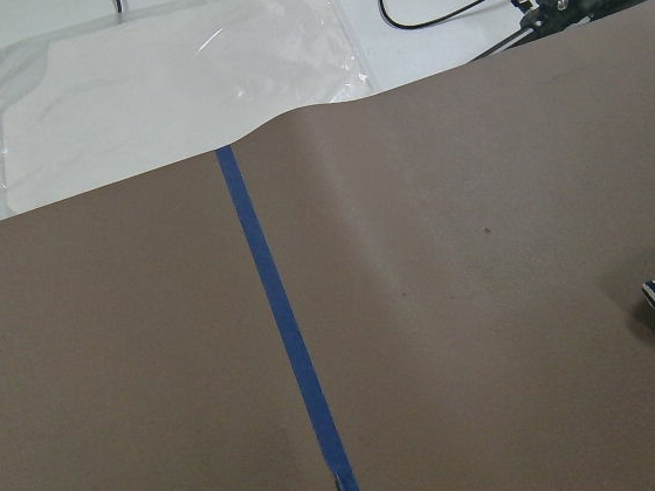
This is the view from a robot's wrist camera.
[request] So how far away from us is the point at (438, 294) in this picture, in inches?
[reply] around 11.3 inches
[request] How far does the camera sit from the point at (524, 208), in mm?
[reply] around 306 millimetres
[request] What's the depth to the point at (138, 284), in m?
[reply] around 0.301 metres
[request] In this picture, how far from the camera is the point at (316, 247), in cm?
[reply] around 30.4 centimetres
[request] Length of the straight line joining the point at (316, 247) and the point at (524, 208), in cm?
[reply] around 12.0 centimetres
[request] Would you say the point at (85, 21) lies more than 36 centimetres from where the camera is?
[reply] yes
